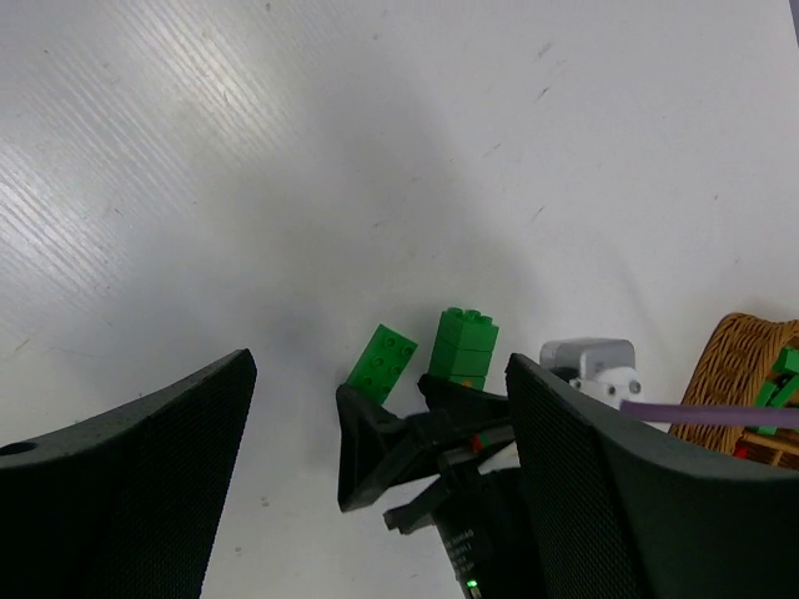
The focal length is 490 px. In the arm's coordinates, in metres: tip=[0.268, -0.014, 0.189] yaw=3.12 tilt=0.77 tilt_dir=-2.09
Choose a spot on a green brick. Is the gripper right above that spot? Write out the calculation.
Green brick: pixel (387, 355)
Where the gripper would land: (273, 272)
Offset right in the image ≈ 0.076 m
Offset up in the image ≈ -0.061 m
Image right, in the arm's axes = (cos(yaw), sin(yaw)) = (cos(3.12), sin(3.12)) = (-1.000, 0.022)
Image up, in the arm's axes = (-sin(yaw), cos(yaw)) = (-0.022, -1.000)
Move = offset right × image right + offset up × image up = 0.076 × (-1.000, 0.022) + (-0.061) × (-0.022, -1.000) = (-0.075, 0.063) m
New position = tip + move = (0.268, -0.014) + (-0.075, 0.063) = (0.193, 0.049) m
Length of the move = √((-0.075)² + 0.063²) = 0.098 m
Lined up (within 0.02 m)? 0.098 ≥ 0.02, so no
